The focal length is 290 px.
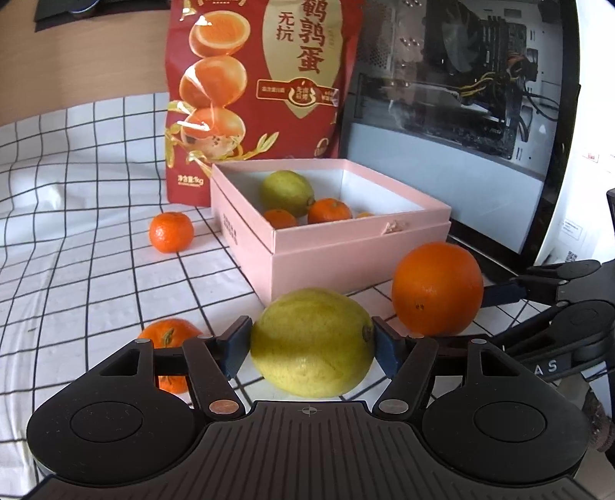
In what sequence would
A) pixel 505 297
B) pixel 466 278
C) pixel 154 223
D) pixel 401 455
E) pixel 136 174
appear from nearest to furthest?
pixel 401 455, pixel 466 278, pixel 505 297, pixel 154 223, pixel 136 174

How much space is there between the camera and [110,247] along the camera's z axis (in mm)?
262

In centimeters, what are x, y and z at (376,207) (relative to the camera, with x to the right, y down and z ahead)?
(8.7, -6.2, 37.1)

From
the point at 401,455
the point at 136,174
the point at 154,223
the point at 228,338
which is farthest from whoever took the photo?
the point at 136,174

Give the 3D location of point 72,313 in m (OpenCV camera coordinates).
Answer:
(-0.193, 0.048, 0.172)

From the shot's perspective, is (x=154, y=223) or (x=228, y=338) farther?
(x=154, y=223)

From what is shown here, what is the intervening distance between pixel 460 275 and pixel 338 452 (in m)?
0.153

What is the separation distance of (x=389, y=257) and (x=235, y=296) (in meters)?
0.135

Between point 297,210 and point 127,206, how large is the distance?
0.231m

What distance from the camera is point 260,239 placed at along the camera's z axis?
7.92 inches

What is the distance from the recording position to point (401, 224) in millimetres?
235

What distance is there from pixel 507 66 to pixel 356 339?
0.391 m

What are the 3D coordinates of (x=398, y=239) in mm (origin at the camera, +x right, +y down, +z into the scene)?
(76, -13, 241)

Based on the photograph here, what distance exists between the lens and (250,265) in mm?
228

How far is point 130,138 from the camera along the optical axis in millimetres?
339

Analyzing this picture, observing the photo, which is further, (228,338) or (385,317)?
(385,317)

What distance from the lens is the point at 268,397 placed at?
149mm

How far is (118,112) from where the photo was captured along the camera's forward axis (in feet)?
1.016

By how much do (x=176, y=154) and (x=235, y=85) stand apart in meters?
0.120

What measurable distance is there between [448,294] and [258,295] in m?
0.140

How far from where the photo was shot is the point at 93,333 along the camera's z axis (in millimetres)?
162

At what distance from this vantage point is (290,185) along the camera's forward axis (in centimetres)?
32.6
